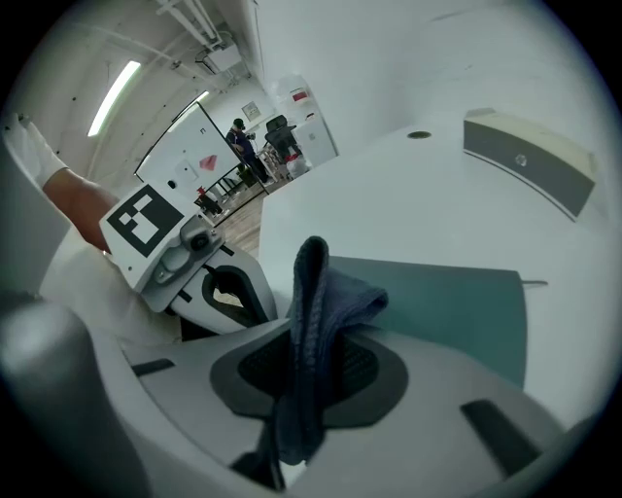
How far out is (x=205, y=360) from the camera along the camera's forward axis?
45 millimetres

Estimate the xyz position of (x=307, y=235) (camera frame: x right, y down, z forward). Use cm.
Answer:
(-0.4, -1.7, 22.6)

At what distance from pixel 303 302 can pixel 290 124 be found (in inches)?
63.48

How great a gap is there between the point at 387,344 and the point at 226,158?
1864mm

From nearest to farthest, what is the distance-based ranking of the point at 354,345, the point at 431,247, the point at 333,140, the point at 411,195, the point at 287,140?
the point at 354,345 → the point at 431,247 → the point at 411,195 → the point at 333,140 → the point at 287,140

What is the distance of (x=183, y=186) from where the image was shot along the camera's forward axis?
1282 millimetres

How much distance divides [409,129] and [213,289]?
602 mm

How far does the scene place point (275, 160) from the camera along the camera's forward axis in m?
2.44

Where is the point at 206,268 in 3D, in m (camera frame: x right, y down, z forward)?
(-0.108, 0.023, 0.134)

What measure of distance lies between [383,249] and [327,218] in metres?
0.11

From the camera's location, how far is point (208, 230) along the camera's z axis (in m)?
0.13

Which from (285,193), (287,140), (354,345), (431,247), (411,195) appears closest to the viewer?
(354,345)

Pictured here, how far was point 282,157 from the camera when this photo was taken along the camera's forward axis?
2.10 metres

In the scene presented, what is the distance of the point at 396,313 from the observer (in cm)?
10.1

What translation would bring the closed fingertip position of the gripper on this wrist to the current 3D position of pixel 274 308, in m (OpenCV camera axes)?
(-0.030, 0.011, 0.037)

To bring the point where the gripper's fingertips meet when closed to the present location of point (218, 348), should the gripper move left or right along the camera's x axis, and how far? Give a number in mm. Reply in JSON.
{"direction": "left", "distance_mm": 37}

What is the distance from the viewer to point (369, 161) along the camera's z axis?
0.959 ft

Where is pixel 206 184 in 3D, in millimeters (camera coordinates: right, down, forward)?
(-1168, -706, 1377)

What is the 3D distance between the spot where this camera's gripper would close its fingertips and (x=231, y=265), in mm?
93

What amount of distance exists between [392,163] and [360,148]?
16.9cm

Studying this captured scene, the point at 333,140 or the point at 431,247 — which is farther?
the point at 333,140

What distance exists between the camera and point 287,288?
18.1 centimetres

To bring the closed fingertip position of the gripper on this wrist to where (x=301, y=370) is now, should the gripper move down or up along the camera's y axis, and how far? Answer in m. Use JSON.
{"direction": "down", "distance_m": 0.024}

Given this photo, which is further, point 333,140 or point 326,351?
point 333,140

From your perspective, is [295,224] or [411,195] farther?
[295,224]

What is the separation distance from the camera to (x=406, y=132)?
0.32 meters

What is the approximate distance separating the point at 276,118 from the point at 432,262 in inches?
95.73
